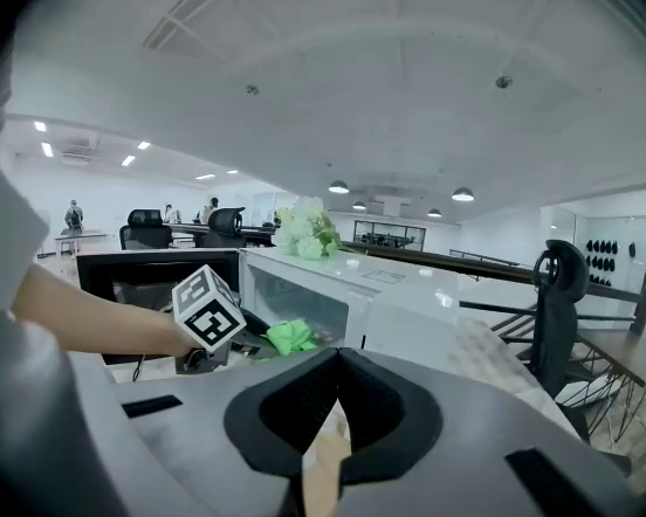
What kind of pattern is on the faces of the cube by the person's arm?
black and white square marker codes
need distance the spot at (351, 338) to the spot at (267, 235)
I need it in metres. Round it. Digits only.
1.02
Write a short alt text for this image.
A wide-angle view past a gripper's black jaws shows a person's arm, a patterned cube, a bright green cloth and pale flowers on a white counter.
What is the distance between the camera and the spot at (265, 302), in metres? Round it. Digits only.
0.48
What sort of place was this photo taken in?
a bright, open-plan office
